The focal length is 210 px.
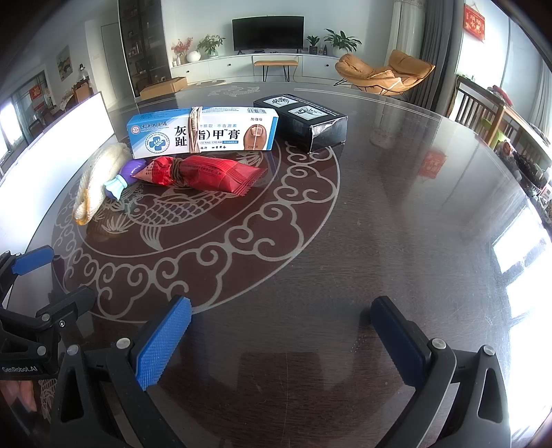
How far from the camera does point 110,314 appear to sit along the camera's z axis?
104 mm

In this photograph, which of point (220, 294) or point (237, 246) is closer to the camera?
point (220, 294)

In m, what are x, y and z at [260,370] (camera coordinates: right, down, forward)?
(-0.010, 0.069, 0.094)

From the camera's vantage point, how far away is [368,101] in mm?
349

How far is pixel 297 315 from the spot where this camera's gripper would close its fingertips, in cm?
2.1

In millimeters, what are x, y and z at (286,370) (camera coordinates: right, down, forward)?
(3, 69, 94)

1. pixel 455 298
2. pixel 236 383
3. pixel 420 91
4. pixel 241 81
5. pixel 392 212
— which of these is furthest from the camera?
pixel 241 81

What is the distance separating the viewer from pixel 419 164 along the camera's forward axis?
20.9 cm

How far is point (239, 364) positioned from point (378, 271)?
10.2 centimetres

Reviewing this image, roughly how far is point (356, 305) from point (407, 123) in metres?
0.36

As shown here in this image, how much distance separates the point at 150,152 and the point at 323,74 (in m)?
2.71

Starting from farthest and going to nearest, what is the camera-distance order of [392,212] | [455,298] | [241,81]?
[241,81] → [392,212] → [455,298]

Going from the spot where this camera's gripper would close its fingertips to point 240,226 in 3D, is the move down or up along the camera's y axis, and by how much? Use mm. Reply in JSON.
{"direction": "up", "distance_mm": 43}

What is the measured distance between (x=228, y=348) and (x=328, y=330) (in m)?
0.06

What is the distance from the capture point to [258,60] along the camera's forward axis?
192.8 cm

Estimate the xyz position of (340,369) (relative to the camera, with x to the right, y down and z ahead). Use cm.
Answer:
(3.2, 7.0, 9.3)

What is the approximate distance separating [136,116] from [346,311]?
23.4 centimetres

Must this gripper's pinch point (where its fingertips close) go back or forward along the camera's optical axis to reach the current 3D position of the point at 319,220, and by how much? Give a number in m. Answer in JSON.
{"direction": "forward", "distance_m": 0.023}

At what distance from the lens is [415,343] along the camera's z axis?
0.204 ft

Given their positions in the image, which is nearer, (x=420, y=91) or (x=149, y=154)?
(x=149, y=154)

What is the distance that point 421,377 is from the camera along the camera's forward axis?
0.163 feet

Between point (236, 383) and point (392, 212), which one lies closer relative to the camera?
point (236, 383)

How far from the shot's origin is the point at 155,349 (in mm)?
66

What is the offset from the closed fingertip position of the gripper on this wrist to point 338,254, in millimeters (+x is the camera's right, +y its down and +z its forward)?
(37, -25, 6)

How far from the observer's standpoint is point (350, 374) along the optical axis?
0.09 m

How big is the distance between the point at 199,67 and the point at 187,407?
3.21m

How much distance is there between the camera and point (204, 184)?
15.0 cm
